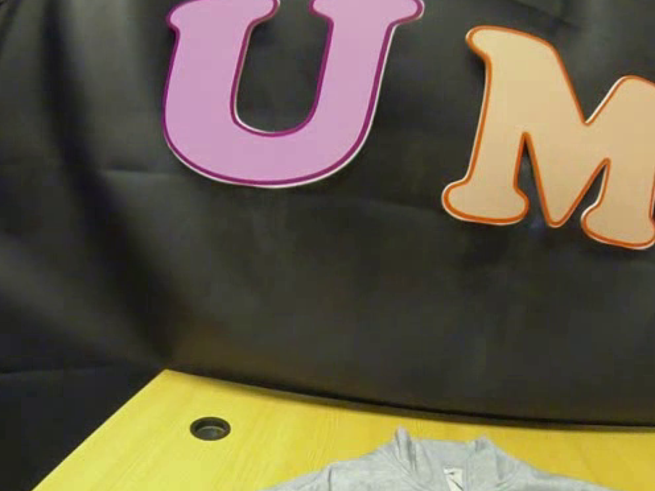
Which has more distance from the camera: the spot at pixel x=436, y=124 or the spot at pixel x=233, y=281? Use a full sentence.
In this photo, of the spot at pixel x=233, y=281 and the spot at pixel x=436, y=124, the more distant one is the spot at pixel x=233, y=281.

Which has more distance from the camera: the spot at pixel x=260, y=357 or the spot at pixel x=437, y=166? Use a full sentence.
In this photo, of the spot at pixel x=437, y=166 and the spot at pixel x=260, y=357, the more distant one is the spot at pixel x=260, y=357.

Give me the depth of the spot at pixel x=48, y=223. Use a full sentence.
From where the picture was taken, the spot at pixel x=48, y=223 is about 52.3 centimeters away.

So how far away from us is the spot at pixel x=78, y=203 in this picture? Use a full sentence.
In camera coordinates, the spot at pixel x=78, y=203 has a depth of 53.4 centimeters.

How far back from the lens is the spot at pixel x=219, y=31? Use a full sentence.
The spot at pixel x=219, y=31 sits 48.7 centimeters from the camera.

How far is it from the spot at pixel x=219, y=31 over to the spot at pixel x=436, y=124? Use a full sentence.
The straight-line distance between the spot at pixel x=219, y=31 and the spot at pixel x=436, y=124 is 31.8 centimeters.

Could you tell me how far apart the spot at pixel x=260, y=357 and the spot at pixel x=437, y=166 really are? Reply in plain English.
Straight-line distance, the spot at pixel x=260, y=357 to the spot at pixel x=437, y=166: 36.9 centimeters.

